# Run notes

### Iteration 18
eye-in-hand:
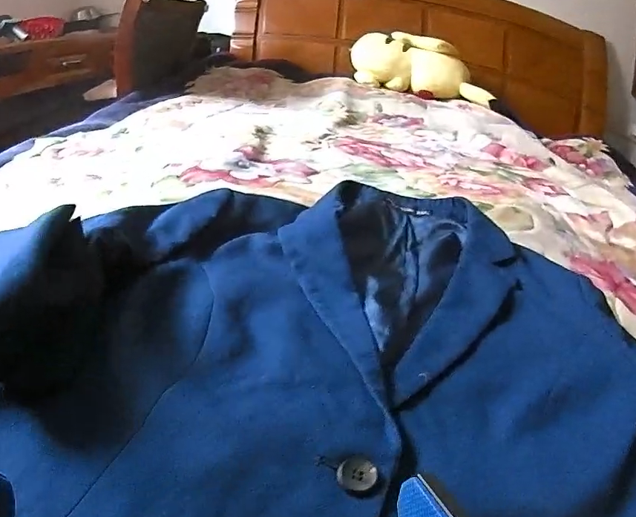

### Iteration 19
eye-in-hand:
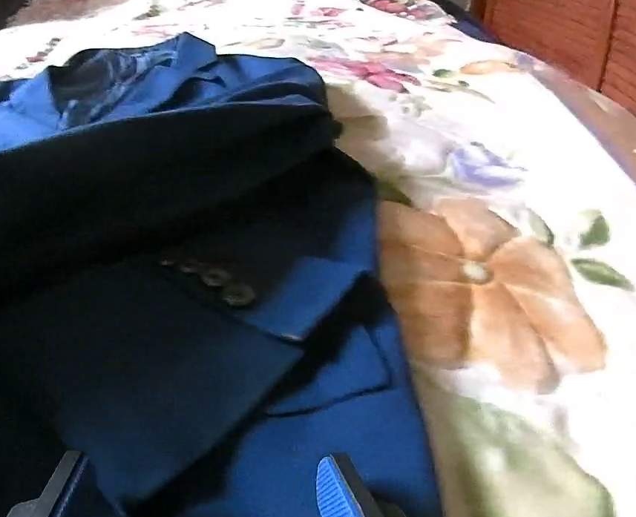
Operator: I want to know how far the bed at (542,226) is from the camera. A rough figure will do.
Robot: 32 cm
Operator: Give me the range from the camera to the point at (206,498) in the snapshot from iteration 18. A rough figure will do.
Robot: 17 cm
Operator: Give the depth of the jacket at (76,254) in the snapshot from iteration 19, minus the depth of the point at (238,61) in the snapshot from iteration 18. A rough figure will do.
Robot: -142 cm
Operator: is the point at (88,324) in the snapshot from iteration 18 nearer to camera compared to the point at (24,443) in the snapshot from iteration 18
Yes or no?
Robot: no
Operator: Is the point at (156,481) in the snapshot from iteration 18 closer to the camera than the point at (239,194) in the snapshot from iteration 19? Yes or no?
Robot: yes
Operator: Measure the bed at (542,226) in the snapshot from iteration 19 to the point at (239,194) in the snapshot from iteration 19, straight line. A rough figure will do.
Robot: 23 cm
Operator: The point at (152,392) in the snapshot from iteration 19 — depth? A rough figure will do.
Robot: 14 cm
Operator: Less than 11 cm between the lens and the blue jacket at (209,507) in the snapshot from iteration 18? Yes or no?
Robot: no
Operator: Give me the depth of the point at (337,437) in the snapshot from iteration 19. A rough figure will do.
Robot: 14 cm
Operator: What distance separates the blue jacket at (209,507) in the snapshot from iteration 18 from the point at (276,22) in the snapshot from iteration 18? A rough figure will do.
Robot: 183 cm
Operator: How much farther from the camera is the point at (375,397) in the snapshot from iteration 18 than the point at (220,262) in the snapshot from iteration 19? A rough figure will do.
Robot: 5 cm
